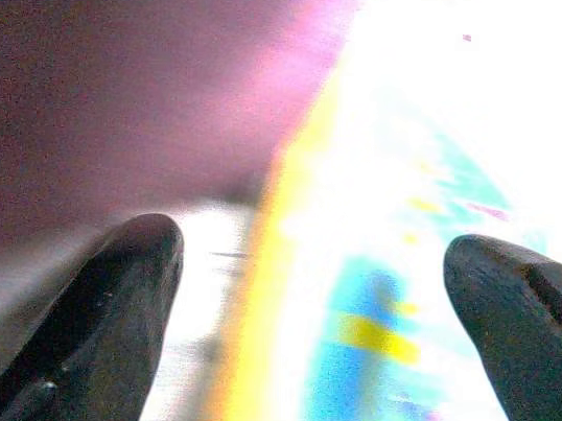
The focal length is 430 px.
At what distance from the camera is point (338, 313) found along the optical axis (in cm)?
9.9

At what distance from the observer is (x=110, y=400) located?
6.6 cm

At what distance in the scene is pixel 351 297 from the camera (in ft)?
0.334

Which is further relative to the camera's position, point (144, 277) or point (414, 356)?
point (414, 356)

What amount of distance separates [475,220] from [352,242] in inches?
2.15

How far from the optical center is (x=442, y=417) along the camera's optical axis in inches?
4.06

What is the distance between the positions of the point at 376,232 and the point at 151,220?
0.057 m

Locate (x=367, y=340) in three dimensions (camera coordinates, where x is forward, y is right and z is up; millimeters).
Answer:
(100, 20, -31)

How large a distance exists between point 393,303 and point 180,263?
55 mm

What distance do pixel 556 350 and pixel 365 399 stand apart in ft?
0.143

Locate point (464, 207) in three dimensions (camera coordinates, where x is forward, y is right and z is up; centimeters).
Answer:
(13.7, 6.0, 0.1)

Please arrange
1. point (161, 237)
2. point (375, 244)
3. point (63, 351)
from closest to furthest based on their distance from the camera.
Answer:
point (63, 351), point (161, 237), point (375, 244)

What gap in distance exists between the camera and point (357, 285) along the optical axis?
4.09 inches

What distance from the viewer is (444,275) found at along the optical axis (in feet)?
0.325

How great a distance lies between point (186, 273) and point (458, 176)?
0.095 m

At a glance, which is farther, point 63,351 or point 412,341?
point 412,341

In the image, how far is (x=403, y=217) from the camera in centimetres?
12.0

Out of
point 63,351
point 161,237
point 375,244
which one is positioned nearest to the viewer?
point 63,351

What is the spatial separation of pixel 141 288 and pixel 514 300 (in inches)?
2.56

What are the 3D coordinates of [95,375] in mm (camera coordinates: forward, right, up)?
(61, -27, -24)

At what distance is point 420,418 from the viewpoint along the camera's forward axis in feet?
0.328

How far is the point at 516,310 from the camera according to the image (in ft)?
0.239

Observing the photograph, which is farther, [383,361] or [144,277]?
[383,361]
